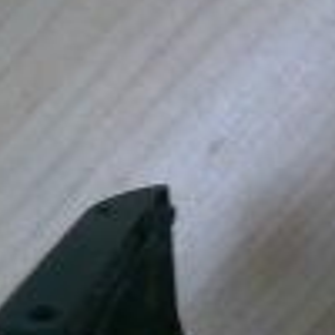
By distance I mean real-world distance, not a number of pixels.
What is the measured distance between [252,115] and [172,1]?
0.082ft

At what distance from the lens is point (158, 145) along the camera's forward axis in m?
0.136

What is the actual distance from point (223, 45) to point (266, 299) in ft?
0.152

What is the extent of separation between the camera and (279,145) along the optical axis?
129mm

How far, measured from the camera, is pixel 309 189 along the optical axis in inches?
5.03

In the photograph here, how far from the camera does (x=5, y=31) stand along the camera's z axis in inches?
5.66

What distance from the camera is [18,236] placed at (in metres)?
0.144

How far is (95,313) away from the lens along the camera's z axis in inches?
2.95

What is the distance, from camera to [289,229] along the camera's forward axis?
0.129 meters

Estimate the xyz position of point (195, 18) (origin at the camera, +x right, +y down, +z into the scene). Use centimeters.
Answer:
(0.6, -2.7, 13.3)

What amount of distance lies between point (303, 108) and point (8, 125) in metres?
0.055

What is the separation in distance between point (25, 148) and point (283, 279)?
0.176ft

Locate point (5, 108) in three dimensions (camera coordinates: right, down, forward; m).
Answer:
(-0.029, -0.011, 0.144)

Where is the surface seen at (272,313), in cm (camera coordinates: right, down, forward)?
(1.9, 2.6, 13.0)

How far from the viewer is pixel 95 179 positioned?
0.139 meters

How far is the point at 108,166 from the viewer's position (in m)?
0.139
